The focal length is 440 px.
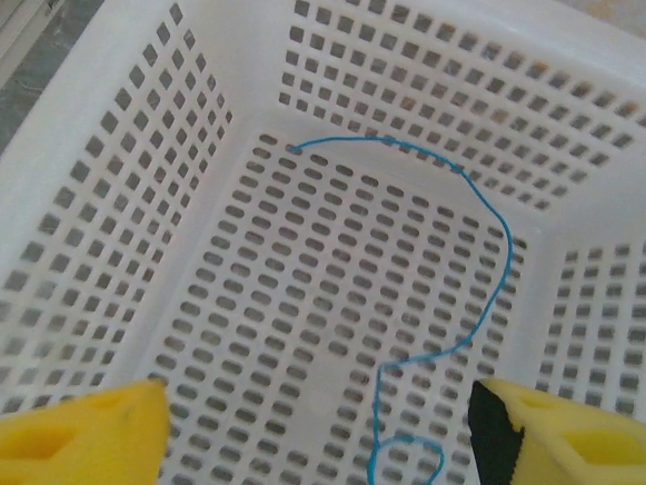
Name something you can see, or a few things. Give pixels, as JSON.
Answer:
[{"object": "blue cable", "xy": [509, 243]}]

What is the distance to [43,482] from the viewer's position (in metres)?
0.056

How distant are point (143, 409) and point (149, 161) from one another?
12.9 centimetres

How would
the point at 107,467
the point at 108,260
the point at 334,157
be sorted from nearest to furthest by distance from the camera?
the point at 107,467 → the point at 108,260 → the point at 334,157

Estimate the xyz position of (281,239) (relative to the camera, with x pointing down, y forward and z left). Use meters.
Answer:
(-0.002, 0.238, 0.023)

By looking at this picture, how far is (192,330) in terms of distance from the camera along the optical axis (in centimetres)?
22.1

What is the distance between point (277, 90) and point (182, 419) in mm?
176

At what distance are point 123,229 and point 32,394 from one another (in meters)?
0.072

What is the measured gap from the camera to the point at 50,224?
0.472ft

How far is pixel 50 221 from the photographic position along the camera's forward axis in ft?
0.471

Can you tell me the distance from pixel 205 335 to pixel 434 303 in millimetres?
124

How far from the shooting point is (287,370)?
0.738 ft

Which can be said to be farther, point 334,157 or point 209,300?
point 334,157

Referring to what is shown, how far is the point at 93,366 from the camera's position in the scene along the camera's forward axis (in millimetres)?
192

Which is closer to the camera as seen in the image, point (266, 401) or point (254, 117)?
point (266, 401)

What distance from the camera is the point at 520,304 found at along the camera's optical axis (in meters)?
0.248

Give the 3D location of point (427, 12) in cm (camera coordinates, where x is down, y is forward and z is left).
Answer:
(-9.3, 17.7, -4.2)

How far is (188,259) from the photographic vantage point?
0.745ft
